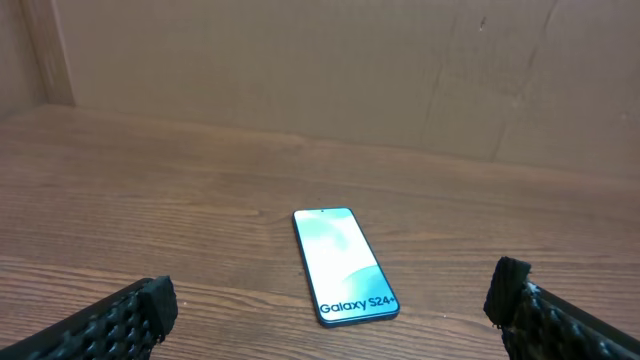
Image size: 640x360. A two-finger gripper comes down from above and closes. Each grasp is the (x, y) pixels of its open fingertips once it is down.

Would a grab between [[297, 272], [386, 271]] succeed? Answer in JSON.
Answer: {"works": true}

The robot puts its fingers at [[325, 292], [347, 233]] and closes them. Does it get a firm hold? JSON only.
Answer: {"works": false, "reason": "too_narrow"}

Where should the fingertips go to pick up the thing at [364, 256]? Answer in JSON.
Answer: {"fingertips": [[294, 264], [377, 254]]}

